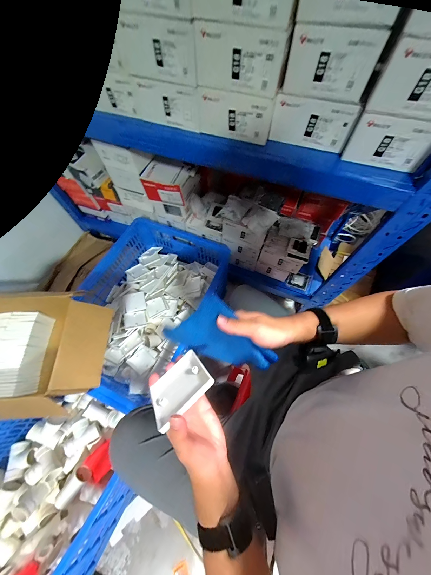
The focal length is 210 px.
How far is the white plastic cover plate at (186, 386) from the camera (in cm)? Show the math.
Opposite edges: (209, 372), (156, 427)
Real size ≈ 10.7 cm
Size in pixels = √((209 − 156)² + (427 − 372)²) = 76 px
Depth = focal length × real size ÷ size in pixels = 210 × 10.7 ÷ 76 = 29.6 cm
